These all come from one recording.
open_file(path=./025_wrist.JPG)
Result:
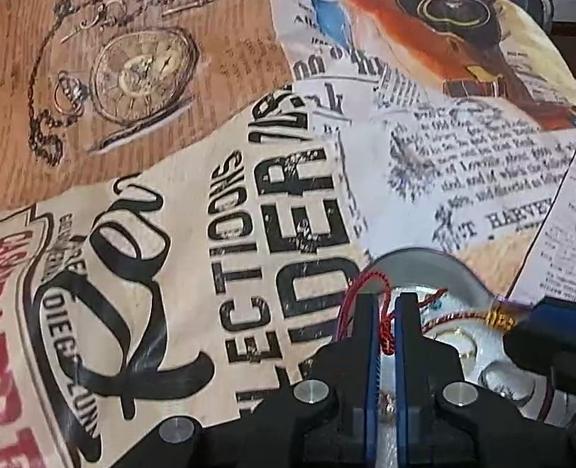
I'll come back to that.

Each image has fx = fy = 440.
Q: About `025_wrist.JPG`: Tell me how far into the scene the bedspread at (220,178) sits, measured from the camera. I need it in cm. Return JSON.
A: {"value_cm": 24.9}
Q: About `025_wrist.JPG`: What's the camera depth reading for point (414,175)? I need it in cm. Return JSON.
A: {"value_cm": 23.6}
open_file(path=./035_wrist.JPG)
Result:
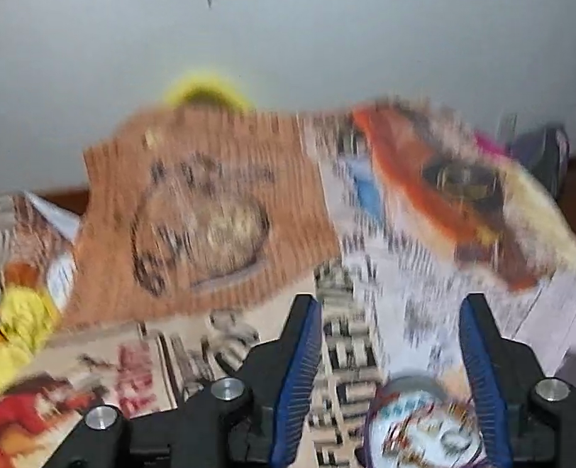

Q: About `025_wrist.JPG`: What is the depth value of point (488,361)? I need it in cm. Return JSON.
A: {"value_cm": 14.7}
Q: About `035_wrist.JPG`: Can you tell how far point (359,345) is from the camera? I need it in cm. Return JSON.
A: {"value_cm": 37.3}
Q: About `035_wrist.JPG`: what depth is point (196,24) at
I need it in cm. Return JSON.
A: {"value_cm": 128.6}
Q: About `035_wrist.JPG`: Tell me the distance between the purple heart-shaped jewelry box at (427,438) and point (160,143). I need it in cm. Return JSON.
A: {"value_cm": 59.2}
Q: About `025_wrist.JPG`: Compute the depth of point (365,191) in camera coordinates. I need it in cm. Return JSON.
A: {"value_cm": 23.3}
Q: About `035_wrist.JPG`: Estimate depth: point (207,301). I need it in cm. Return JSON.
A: {"value_cm": 56.2}
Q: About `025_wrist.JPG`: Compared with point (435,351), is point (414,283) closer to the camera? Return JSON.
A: {"value": false}
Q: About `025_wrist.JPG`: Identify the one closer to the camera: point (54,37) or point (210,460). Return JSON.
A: {"value": "point (210,460)"}
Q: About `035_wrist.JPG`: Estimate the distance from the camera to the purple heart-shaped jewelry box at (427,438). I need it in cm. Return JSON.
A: {"value_cm": 27.2}
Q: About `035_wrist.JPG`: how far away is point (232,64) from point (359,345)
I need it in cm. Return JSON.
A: {"value_cm": 122.8}
